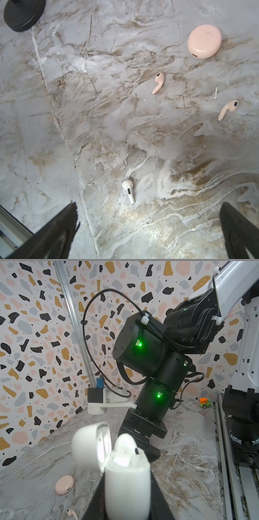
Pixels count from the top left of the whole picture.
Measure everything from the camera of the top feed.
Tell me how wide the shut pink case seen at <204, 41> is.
4.9 centimeters.
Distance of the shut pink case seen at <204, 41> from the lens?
21.7 centimeters.
